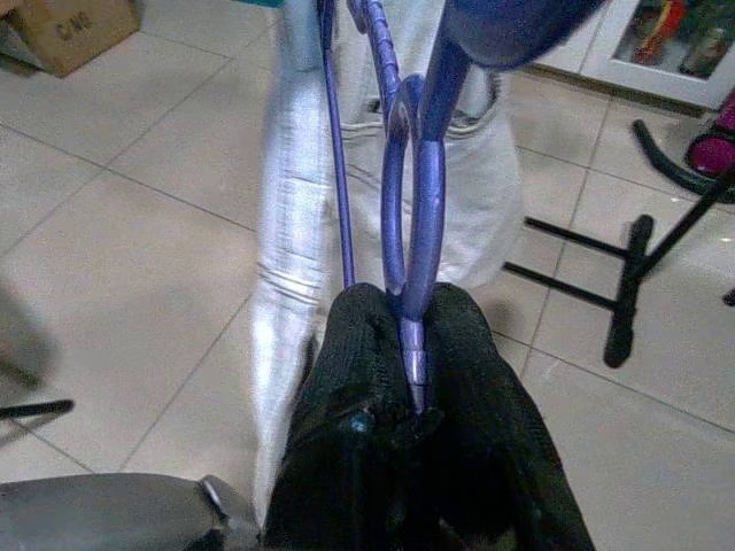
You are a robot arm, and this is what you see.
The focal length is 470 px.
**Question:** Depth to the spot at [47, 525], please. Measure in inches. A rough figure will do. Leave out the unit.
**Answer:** 12

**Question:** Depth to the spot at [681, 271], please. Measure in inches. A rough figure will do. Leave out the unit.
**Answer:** 36

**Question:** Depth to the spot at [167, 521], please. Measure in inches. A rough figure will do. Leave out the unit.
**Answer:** 15

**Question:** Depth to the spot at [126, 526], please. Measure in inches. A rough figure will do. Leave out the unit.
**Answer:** 13

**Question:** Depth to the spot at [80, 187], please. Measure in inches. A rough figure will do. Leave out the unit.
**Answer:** 44

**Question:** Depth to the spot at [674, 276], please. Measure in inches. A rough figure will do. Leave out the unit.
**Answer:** 36

